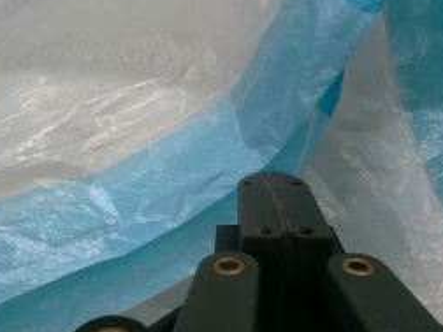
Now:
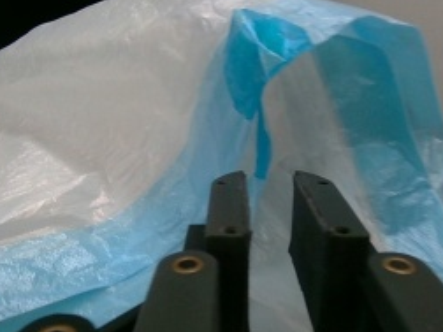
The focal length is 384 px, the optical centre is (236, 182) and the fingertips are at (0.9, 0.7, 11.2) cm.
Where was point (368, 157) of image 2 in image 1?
[428, 123]
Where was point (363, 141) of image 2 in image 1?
[422, 105]
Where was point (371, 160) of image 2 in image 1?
[432, 127]
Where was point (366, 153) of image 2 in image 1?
[426, 119]
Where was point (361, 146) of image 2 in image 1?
[420, 111]
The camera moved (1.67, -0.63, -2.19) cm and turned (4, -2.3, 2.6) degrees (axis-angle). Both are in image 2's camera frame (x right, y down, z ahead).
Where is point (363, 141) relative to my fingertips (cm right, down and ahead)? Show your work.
In image 1: (422, 105)
Lens distortion: small
With the camera's turn undone = (422, 105) rotated by (-4, 2.3, -2.6) degrees = (436, 123)
Shift in x = 436 - 363 = 73 px
Pixels from centre = 436 - 236 = 200 px
Depth = (focal length × move right - pixels from centre × move ahead) / shift = (384 × 1.67 - 200 × (-2.19)) / 73 = (641.28 - (-438)) / 73 = 1079.28 / 73 = 14.8 cm
Right of the camera = (x - centre x) × depth / focal length = (363 - 236) × 14.8 / 384 = 4.9 cm
Down from the camera = (y - centre y) × depth / focal length = (141 - 182) × 14.8 / 384 = -1.6 cm
Offset = (right, down, depth) - fingertips = (4.9, -1.6, 14.8) - (0.9, 0.7, 11.2) = (4.0, -2.3, 3.6) cm
If I closed now, would that point be between the fingertips? no
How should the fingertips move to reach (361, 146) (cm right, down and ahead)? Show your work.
In image 1: (420, 111)
Lens distortion: small
With the camera's turn undone = (420, 111) rotated by (-4, 2.3, -2.6) degrees = (434, 129)
Shift in x = 434 - 361 = 73 px
Pixels from centre = 434 - 236 = 198 px
Depth = (focal length × move right - pixels from centre × move ahead) / shift = (384 × 1.67 - 198 × (-2.19)) / 73 = (641.28 - (-433.62)) / 73 = 1074.9 / 73 = 14.7 cm
Right of the camera = (x - centre x) × depth / focal length = (361 - 236) × 14.7 / 384 = 4.8 cm
Down from the camera = (y - centre y) × depth / focal length = (146 - 182) × 14.7 / 384 = -1.4 cm
Offset = (right, down, depth) - fingertips = (4.8, -1.4, 14.7) - (0.9, 0.7, 11.2) = (3.9, -2.1, 3.5) cm
If I closed now, would that point be between the fingertips? no
